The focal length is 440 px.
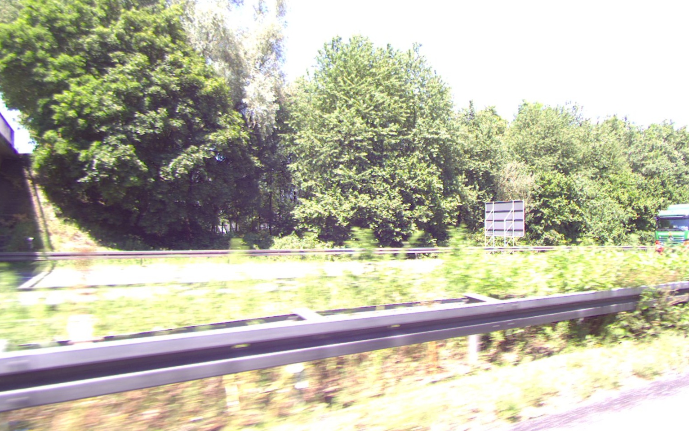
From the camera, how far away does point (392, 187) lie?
32.9 metres

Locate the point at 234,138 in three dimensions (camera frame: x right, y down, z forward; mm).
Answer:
(-7128, -4802, 28740)

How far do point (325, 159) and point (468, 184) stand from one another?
41.9 ft

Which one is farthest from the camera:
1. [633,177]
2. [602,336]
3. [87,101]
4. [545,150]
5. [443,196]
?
[633,177]

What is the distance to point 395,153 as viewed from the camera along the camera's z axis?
123 feet

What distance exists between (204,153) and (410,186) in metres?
15.8

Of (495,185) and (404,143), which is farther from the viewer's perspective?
(495,185)

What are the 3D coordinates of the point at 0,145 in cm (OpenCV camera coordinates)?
(-1931, -378, 2497)

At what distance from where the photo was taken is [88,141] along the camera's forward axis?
24.3 m

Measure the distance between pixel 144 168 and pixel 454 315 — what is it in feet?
79.5

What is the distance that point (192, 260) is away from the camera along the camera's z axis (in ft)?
74.1

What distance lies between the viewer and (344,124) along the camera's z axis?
33.6m

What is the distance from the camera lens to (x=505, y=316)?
445cm

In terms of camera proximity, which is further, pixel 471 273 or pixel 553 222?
pixel 553 222

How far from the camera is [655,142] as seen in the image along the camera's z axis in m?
58.2

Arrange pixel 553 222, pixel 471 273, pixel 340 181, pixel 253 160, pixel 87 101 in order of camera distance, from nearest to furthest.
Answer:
pixel 471 273, pixel 87 101, pixel 253 160, pixel 340 181, pixel 553 222

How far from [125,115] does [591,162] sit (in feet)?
163

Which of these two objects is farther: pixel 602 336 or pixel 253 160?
pixel 253 160

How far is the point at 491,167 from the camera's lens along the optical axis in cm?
4042

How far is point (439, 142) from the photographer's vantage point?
124ft

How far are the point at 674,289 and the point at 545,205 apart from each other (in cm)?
3785

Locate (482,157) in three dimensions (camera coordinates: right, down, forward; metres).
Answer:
(13.49, -5.42, 43.06)

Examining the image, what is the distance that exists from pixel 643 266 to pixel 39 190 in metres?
30.5
